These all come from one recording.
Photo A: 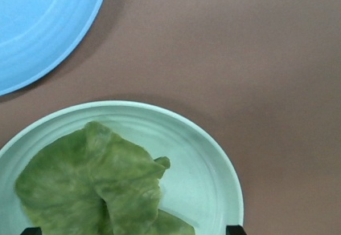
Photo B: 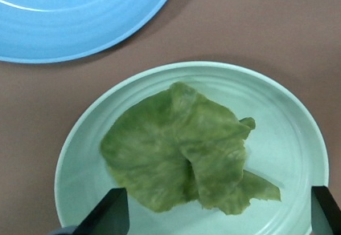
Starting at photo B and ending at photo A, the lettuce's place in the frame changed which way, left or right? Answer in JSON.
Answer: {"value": "left"}
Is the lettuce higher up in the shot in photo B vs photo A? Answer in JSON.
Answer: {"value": "yes"}
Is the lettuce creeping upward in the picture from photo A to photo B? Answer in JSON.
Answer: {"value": "yes"}
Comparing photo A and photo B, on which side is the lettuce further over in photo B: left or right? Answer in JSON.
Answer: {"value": "right"}
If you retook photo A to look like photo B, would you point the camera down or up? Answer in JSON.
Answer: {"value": "down"}
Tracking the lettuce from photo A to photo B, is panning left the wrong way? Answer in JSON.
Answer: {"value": "yes"}
